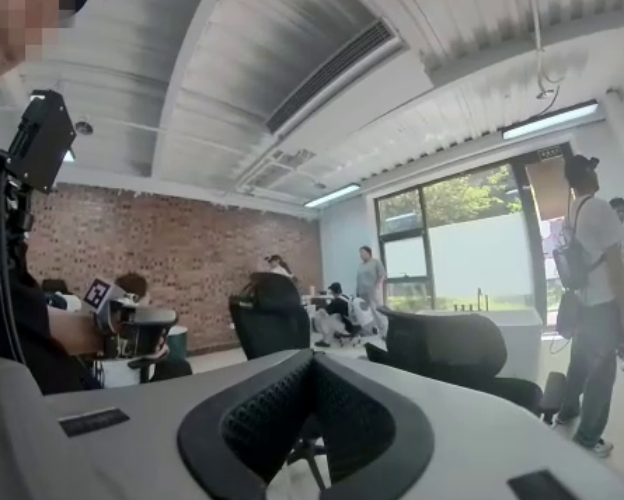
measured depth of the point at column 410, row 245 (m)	4.52
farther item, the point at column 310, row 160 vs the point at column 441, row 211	point at column 441, row 211
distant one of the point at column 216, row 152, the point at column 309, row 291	point at column 309, row 291
